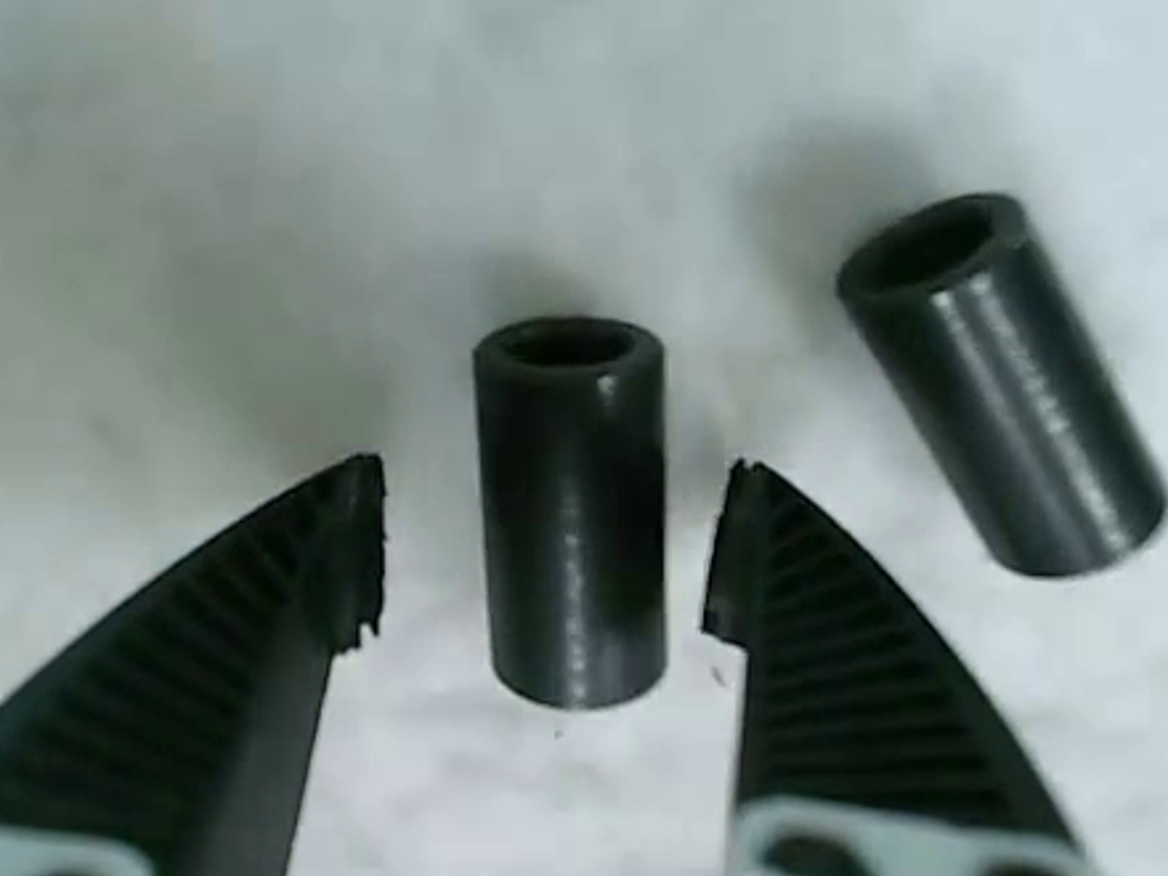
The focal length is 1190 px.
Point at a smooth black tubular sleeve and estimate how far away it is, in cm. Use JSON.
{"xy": [954, 301], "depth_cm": 10.1}
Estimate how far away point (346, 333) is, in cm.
11.5
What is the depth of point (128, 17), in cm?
10.5
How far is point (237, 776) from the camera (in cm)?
8.9
